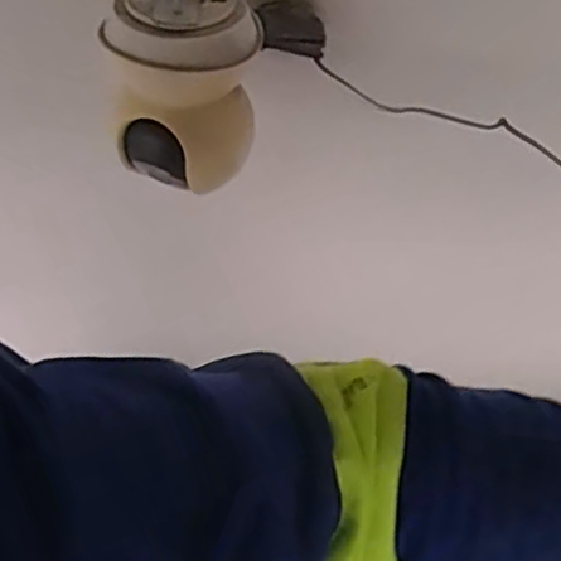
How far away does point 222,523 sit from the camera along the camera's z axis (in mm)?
272

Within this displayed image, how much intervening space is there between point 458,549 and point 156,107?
259mm

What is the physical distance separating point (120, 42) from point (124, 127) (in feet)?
0.180

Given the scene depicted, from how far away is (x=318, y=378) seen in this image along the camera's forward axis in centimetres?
32.4

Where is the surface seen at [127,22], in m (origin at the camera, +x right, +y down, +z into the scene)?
(-0.076, -0.128, 0.403)

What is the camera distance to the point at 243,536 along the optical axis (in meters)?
0.274

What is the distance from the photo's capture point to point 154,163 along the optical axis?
1.503 ft

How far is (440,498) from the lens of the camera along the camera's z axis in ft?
1.047

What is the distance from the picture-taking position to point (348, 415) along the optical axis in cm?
32.0

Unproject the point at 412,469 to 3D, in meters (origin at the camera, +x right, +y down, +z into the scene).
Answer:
(0.051, 0.072, 0.322)

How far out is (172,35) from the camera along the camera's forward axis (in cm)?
39.3

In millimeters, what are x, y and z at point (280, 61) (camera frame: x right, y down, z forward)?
(0, -132, 488)

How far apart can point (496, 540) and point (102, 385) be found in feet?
0.504

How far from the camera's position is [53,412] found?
0.255 meters

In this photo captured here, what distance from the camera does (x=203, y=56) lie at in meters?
0.397

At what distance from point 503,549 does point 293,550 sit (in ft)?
0.271
